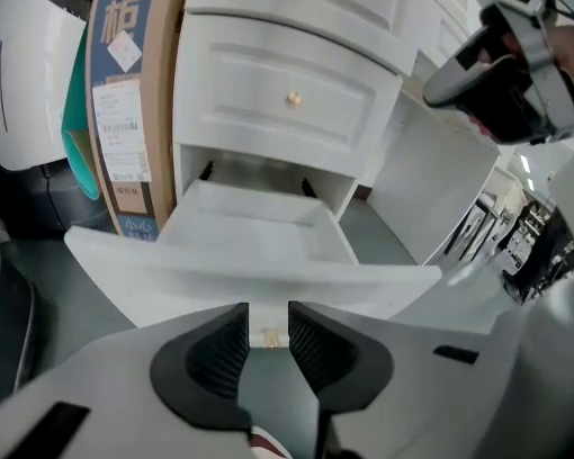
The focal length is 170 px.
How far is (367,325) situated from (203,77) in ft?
1.131

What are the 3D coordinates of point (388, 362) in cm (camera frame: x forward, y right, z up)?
(4.8, 3.7, -4.8)

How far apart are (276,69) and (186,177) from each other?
276 mm

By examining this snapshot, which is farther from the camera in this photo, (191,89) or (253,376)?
(253,376)

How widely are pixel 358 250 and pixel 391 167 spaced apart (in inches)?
24.63

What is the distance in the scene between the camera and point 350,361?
2.38 inches

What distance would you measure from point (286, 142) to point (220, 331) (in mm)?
295

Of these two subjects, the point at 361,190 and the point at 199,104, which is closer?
the point at 199,104

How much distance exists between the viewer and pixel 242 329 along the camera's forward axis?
0.096 meters

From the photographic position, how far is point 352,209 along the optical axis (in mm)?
968

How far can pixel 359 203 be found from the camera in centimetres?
107.1

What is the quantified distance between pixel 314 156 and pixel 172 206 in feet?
1.062

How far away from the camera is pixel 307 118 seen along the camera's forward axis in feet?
0.849

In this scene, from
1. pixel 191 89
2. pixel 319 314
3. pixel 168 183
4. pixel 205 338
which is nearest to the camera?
pixel 205 338

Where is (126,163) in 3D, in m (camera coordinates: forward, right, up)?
(0.224, -0.296, 0.122)

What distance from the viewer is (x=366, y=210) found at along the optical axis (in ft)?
3.337

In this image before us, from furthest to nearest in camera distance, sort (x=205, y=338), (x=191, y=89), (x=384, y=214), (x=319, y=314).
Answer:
1. (x=384, y=214)
2. (x=191, y=89)
3. (x=319, y=314)
4. (x=205, y=338)

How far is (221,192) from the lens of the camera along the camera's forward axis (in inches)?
14.09

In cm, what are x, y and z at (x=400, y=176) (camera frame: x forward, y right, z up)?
(87.7, 66.0, 30.2)

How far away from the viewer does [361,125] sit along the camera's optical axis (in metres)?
0.276

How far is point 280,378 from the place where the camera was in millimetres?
307

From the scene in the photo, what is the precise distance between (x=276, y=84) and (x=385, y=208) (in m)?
0.990

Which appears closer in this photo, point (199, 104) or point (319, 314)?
point (319, 314)
